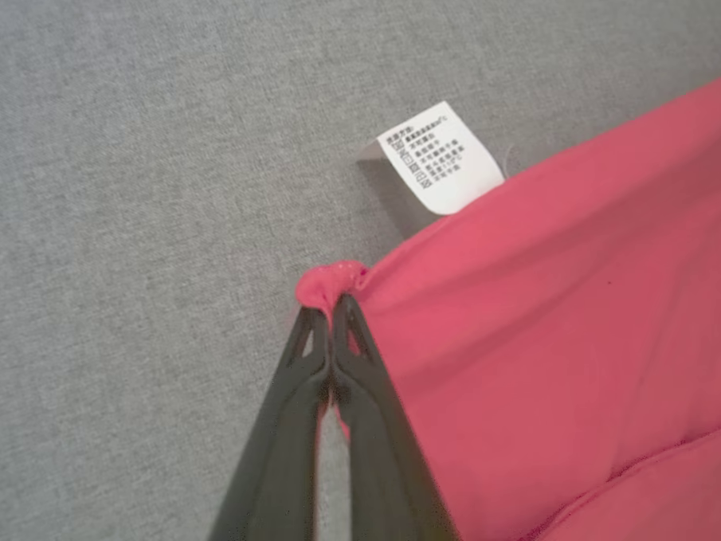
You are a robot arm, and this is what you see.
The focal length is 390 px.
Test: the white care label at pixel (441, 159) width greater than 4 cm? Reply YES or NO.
NO
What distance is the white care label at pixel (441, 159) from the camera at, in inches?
4.9 in
